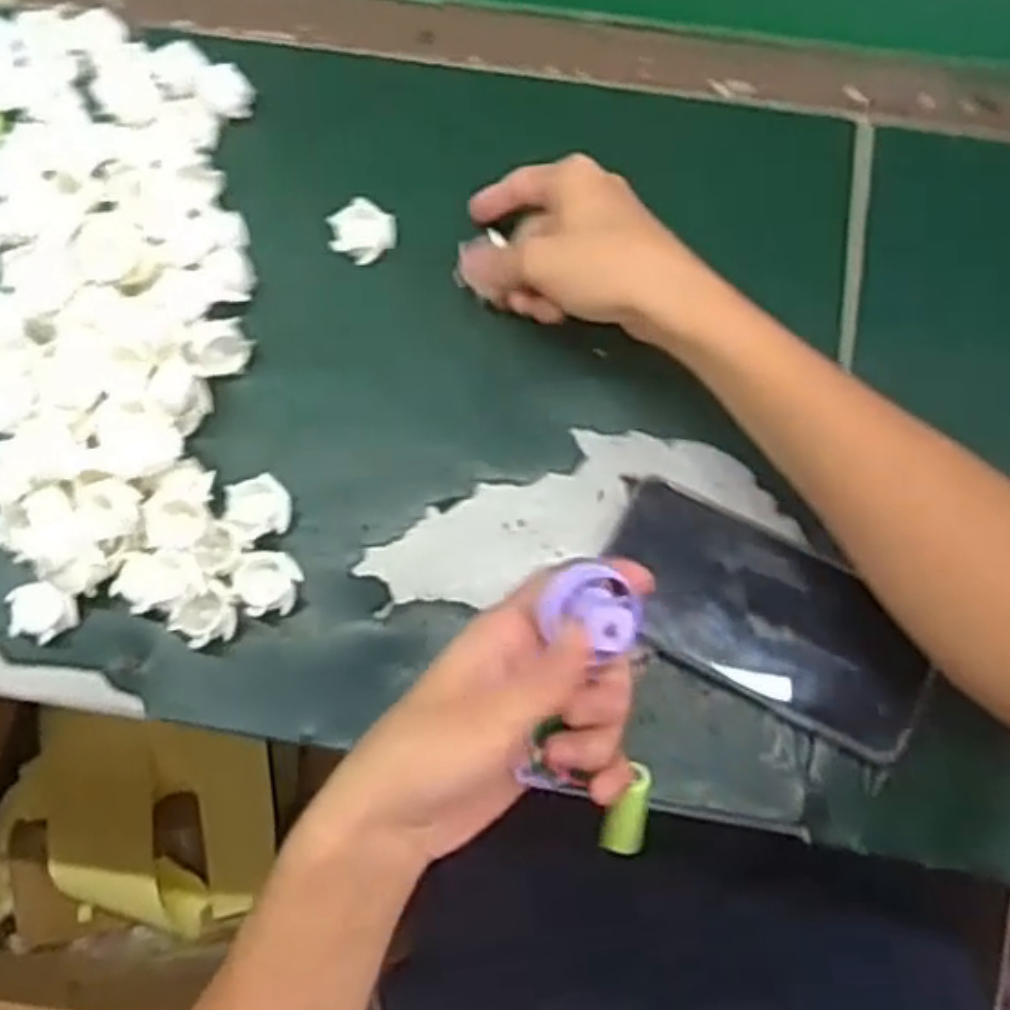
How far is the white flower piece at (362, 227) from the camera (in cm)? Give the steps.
Edge pixels: (328, 230), (398, 230)
Physical size ≈ 3.8 cm
Size in pixels = 398 − 328 = 70 px
Focal length ≈ 1070 px
Depth = focal length × physical size / size in pixels = 1070 × 3.8 / 70 = 58.1 cm
